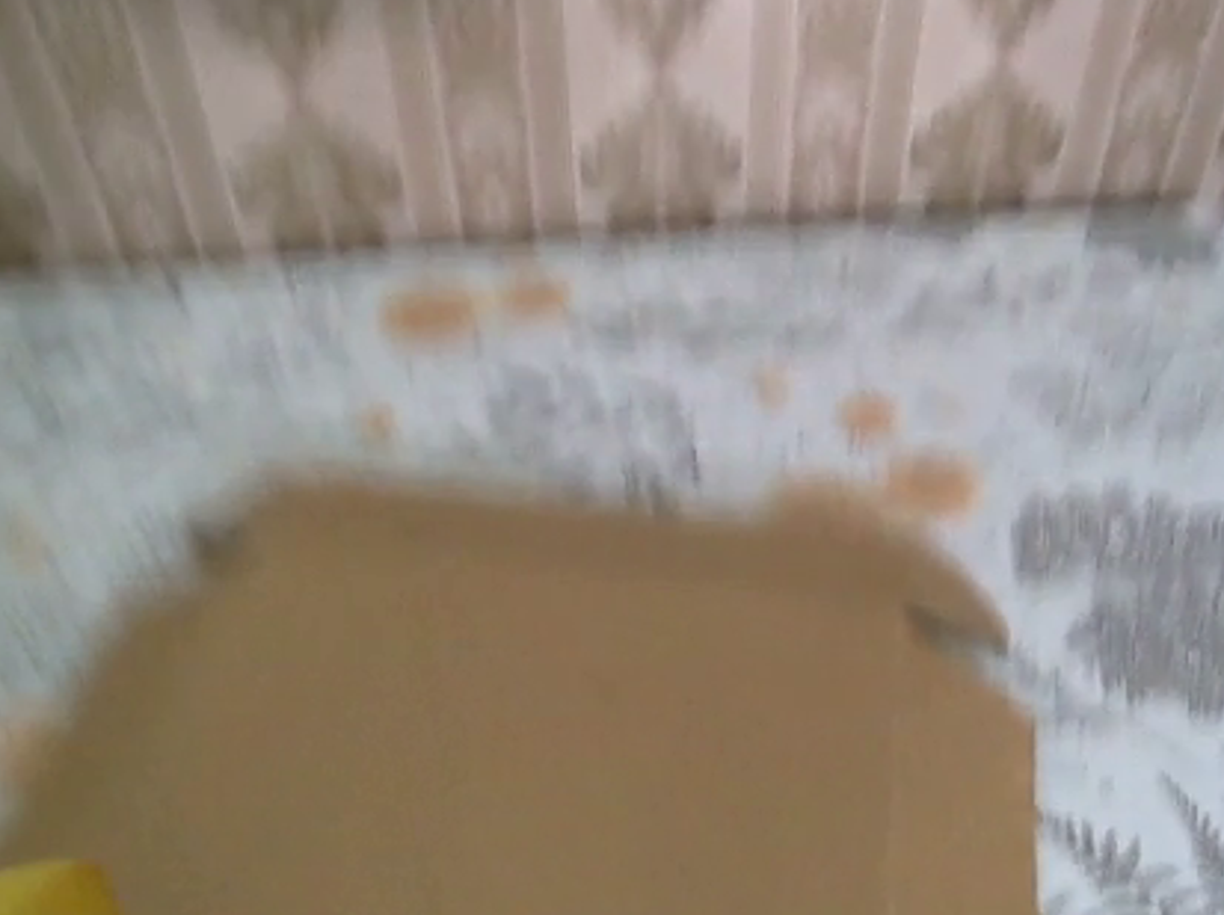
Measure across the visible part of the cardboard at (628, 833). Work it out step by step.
Real span ≈ 25.5 cm
Endpoints: (16, 833), (1032, 833)
Span in the image = 1032 - 16 = 1016 px
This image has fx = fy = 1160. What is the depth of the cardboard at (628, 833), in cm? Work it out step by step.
Distance from the camera = focal length · real span / span in the image = 1160 · 25.5 / 1016 = 29.1 cm
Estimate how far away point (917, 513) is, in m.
0.373
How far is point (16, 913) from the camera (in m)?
0.081
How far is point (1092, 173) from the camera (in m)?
0.515
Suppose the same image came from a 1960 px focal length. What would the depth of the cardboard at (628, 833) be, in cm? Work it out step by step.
Distance from the camera = focal length · real span / span in the image = 1960 · 25.5 / 1016 = 49.2 cm
